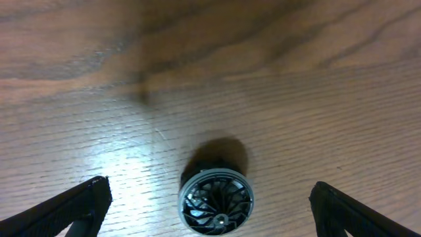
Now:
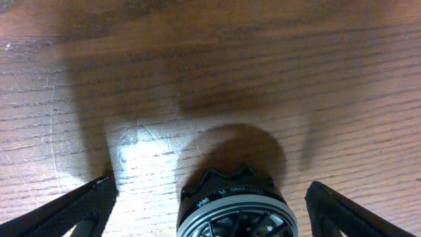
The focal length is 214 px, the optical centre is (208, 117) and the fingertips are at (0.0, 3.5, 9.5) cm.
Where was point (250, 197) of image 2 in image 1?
[222, 171]
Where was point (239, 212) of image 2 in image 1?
[214, 178]
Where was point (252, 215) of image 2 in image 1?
[222, 182]
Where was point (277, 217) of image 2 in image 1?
[237, 182]
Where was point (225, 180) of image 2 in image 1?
[208, 164]
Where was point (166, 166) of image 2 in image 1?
[171, 158]
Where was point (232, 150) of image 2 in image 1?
[211, 147]
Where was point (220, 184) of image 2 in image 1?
[206, 166]
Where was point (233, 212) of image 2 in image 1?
[211, 178]
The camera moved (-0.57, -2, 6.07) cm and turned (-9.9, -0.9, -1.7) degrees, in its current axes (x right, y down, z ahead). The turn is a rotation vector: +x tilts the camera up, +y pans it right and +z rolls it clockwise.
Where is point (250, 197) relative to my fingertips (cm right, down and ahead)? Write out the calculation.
Same point in image 1: (222, 171)
Lens distortion: small
Corrected for the turn = (222, 171) rotated by (9.9, 0.9, 1.7) degrees = (224, 133)
Parallax in y = 133 - 197 = -64 px
Pixels from centre = 133 - 117 = 16 px
Depth = (focal length · move down - pixels from centre · move ahead) / parallax = (214 · (-2) - 16 · 6.07) / (-64) = (-428 - 97.12) / (-64) = -525.12 / (-64) = 8.2 cm
Right of the camera = (x - centre x) · depth / focal length = (250 - 208) · 8.2 / 214 = 1.6 cm
Down from the camera = (y - centre y) · depth / focal length = (197 - 117) · 8.2 / 214 = 3.1 cm
From the fingertips = (right, down, depth) - fingertips = (1.6, 3.1, 8.2) - (0.0, 3.5, 9.5) = (1.6, -0.4, -1.3) cm
Between the fingers? yes
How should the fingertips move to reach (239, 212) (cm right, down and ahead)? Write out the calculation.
Same point in image 1: (214, 178)
Lens distortion: small
Corrected for the turn = (214, 178) rotated by (9.9, 0.9, 1.7) degrees = (216, 140)
Parallax in y = 140 - 212 = -72 px
Pixels from centre = 140 - 117 = 23 px
Depth = (focal length · move down - pixels from centre · move ahead) / parallax = (214 · (-2) - 23 · 6.07) / (-72) = (-428 - 139.61) / (-72) = -567.61 / (-72) = 7.9 cm
Right of the camera = (x - centre x) · depth / focal length = (239 - 208) · 7.9 / 214 = 1.1 cm
Down from the camera = (y - centre y) · depth / focal length = (212 - 117) · 7.9 / 214 = 3.5 cm
From the fingertips = (right, down, depth) - fingertips = (1.1, 3.5, 7.9) - (0.0, 3.5, 9.5) = (1.1, 0.0, -1.6) cm
Between the fingers? yes
